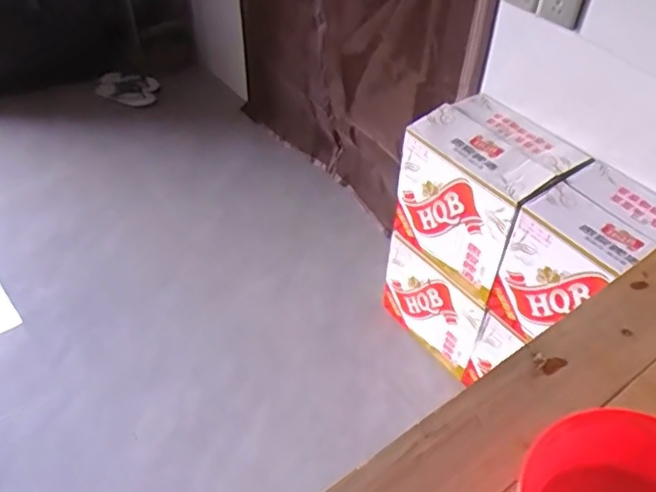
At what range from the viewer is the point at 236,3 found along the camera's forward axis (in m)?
2.152

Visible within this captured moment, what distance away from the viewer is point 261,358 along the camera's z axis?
1.573m

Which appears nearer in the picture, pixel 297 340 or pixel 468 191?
pixel 468 191

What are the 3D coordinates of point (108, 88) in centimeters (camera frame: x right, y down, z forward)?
(-90.5, -65.0, 243.4)

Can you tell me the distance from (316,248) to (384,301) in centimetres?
32.7

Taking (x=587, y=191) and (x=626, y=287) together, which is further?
(x=587, y=191)

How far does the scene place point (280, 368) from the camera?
1.557m

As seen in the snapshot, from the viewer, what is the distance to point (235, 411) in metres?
1.473

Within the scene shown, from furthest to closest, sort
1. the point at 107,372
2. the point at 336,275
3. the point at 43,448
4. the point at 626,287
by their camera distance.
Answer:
1. the point at 336,275
2. the point at 107,372
3. the point at 43,448
4. the point at 626,287

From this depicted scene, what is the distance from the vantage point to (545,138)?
122.1cm

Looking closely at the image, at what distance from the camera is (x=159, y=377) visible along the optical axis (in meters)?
1.540

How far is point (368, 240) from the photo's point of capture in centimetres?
178.6

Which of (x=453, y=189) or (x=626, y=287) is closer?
(x=626, y=287)

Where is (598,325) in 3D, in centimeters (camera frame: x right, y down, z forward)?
(25.7, 7.6, 56.0)

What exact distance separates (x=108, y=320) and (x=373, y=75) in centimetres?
99.0

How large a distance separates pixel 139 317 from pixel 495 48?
1.154 metres

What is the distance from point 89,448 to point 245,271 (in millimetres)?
651

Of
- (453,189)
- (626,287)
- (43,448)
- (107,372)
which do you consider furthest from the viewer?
(107,372)

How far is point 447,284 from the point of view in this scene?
1.374 meters

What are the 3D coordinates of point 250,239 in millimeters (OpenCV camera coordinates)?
(-250, -20, 1907)

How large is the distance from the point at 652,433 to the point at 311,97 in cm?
162.9

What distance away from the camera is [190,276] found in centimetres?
176.7

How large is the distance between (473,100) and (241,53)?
1285mm
